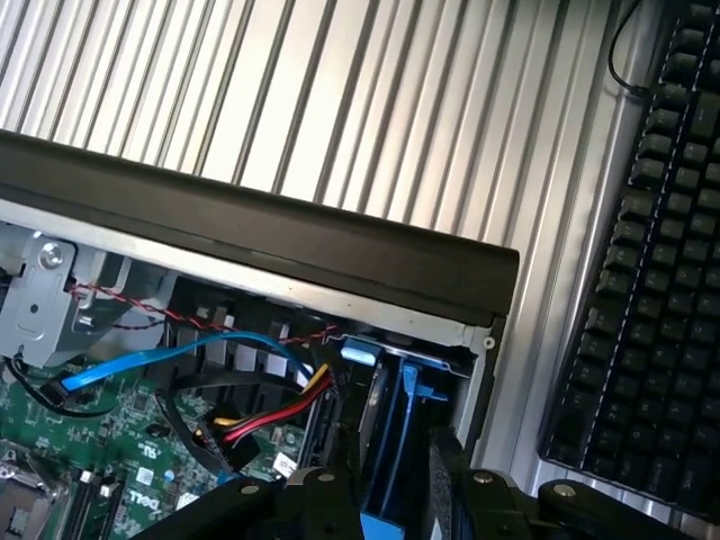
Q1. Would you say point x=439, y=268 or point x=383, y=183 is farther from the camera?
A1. Point x=383, y=183

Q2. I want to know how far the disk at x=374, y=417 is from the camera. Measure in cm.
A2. 21.5 cm

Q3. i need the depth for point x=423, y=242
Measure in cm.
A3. 19.8 cm

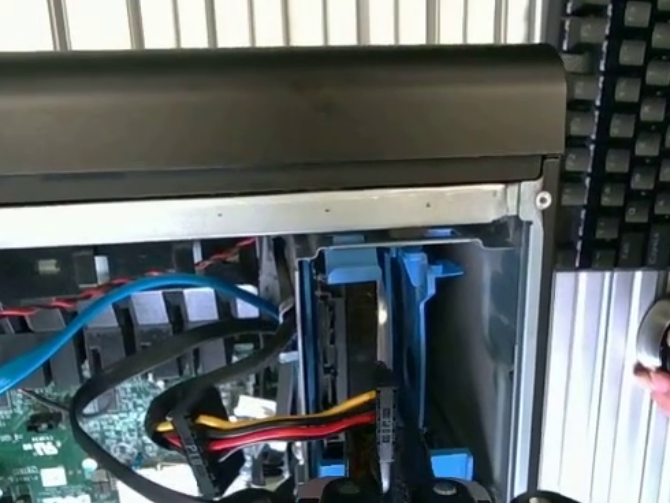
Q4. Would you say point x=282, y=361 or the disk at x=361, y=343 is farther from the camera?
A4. Point x=282, y=361

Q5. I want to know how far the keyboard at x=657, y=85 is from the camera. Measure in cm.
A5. 29.1 cm

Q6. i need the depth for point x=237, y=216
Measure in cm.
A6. 14.3 cm

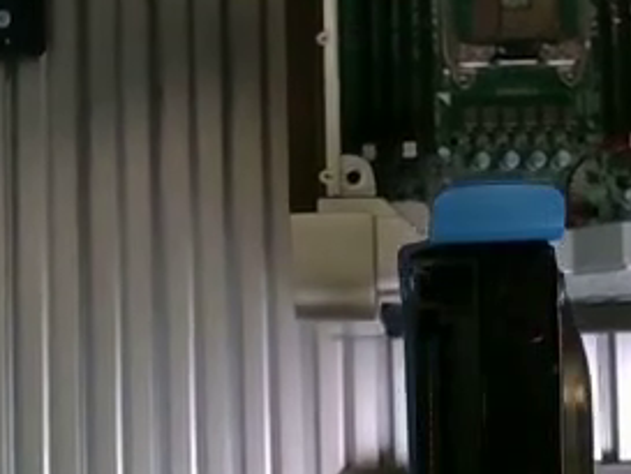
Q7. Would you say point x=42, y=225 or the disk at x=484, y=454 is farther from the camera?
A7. Point x=42, y=225

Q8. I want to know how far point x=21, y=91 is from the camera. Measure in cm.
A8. 52.5 cm

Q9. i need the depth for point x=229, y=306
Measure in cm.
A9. 49.3 cm

